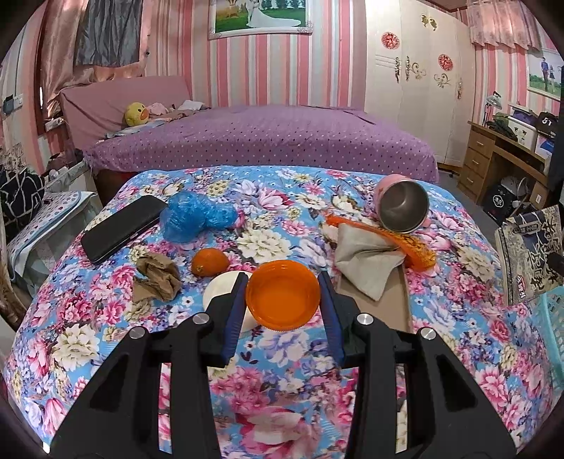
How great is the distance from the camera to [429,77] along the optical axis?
1.579 meters

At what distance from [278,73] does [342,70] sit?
82.5cm

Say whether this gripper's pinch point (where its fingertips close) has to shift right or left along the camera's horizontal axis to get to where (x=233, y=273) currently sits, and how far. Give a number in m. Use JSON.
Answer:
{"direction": "left", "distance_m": 0.045}

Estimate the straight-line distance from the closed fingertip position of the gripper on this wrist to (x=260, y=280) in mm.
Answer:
21

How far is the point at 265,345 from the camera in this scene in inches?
6.16

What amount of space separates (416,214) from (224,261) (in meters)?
0.265

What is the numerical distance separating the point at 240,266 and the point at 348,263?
0.369 feet

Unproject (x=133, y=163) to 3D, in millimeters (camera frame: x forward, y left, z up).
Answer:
(956, 813, 334)

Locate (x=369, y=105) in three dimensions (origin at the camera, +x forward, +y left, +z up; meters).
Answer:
(1.894, -0.908, 1.236)

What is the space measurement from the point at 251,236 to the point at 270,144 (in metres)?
0.720

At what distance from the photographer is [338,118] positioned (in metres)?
1.329

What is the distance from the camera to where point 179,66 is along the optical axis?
2170 millimetres

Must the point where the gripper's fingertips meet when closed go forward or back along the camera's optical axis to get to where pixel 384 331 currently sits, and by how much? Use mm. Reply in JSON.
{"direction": "back", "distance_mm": 65}

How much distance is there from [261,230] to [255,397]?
19.8cm

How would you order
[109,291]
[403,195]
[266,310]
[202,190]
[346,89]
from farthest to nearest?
[346,89] → [202,190] → [403,195] → [109,291] → [266,310]

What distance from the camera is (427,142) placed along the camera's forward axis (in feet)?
6.600

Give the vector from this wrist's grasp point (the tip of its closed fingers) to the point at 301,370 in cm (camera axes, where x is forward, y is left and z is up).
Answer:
(0.7, -1.5, -7.5)

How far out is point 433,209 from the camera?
316mm

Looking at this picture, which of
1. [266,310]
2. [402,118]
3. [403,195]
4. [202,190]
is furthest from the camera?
[402,118]

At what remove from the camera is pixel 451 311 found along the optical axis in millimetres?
165

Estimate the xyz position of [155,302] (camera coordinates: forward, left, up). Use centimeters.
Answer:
(18.3, 12.7, -7.7)

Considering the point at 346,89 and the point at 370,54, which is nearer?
the point at 370,54

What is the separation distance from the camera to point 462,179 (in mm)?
1658

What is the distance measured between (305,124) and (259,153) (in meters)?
0.299

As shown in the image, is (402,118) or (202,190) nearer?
(202,190)

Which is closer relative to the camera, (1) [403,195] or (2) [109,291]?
(2) [109,291]

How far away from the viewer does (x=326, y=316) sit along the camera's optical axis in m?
0.089
